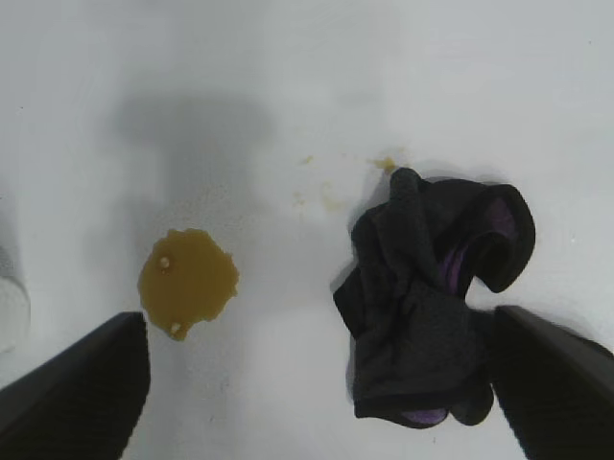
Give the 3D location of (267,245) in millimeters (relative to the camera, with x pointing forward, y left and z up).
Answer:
(271, 24, -15)

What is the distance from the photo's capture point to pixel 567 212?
0.770 feet

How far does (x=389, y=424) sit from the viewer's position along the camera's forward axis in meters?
0.25

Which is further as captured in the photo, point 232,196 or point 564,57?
point 232,196

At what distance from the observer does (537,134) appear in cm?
24.0

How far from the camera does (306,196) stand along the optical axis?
26.7 cm

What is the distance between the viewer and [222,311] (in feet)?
0.91

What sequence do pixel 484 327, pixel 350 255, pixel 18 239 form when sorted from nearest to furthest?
pixel 484 327, pixel 350 255, pixel 18 239

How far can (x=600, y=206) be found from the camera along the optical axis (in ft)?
0.76

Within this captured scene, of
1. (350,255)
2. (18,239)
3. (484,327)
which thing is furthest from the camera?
(18,239)

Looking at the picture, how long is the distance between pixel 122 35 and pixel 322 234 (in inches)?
6.95

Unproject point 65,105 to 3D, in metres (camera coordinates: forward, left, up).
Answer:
(0.312, 0.153, 0.071)

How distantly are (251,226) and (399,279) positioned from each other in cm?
9.1

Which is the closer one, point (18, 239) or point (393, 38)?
point (393, 38)

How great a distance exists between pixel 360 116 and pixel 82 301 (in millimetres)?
199

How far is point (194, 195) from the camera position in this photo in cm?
28.5

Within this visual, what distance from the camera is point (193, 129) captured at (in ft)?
0.94

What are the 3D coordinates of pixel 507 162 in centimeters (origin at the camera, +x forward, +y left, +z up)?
(24.2, -9.6, 2.8)

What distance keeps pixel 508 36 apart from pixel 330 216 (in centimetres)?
12.6

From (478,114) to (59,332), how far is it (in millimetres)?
271

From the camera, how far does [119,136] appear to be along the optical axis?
30.0 centimetres

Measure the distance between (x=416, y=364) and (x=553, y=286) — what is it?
7.5cm
